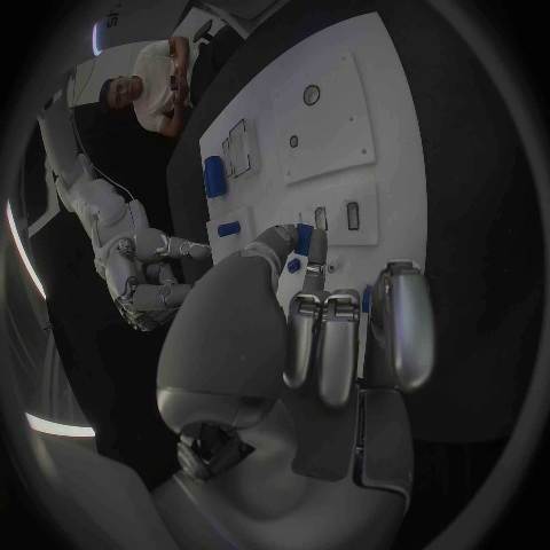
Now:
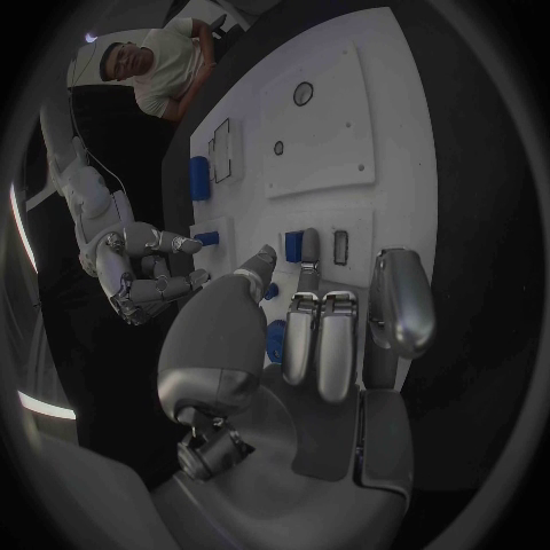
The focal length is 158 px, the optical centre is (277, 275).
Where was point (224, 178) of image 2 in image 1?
[243, 172]
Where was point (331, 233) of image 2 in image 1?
[344, 205]
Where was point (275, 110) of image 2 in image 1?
[287, 110]
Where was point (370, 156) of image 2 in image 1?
[370, 141]
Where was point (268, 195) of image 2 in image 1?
[287, 182]
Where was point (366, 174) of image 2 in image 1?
[368, 156]
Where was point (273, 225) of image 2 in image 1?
[293, 206]
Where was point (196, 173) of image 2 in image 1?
[212, 171]
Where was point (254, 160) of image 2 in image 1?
[270, 154]
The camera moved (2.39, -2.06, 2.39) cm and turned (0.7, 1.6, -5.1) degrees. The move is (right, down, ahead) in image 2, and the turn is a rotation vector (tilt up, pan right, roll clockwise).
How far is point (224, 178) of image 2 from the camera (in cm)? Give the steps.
Same point in image 1: (243, 172)
Lens distortion: too large to triangulate
Depth by eye ≈ 17.7 cm
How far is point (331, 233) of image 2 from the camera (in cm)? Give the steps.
Same point in image 1: (344, 205)
Lens distortion: too large to triangulate
Depth by eye ≈ 12.1 cm
